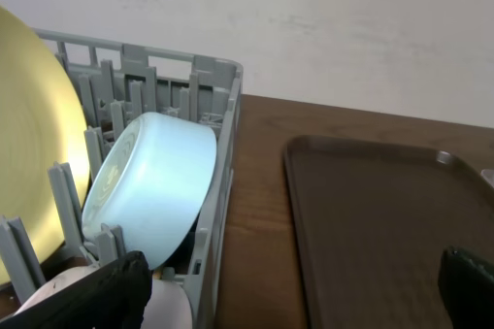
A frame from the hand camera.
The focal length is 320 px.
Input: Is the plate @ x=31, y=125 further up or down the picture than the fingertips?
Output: In the picture, the plate @ x=31, y=125 appears further up.
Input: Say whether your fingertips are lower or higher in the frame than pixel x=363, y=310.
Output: The fingertips are higher in the frame.
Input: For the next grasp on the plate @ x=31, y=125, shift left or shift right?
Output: My answer: left.
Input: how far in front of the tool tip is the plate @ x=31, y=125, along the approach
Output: About 16.3 centimetres along the axis.
